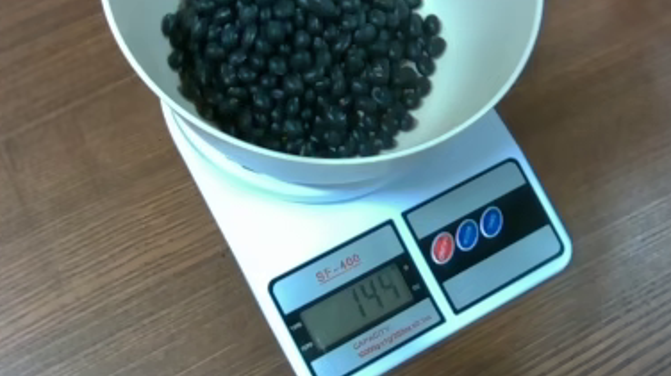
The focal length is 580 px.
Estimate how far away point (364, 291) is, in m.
0.273
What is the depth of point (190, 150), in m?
0.278
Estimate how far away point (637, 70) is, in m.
0.341
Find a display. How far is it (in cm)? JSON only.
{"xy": [377, 294], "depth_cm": 27.3}
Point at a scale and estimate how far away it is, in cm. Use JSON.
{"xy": [382, 261], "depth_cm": 27.6}
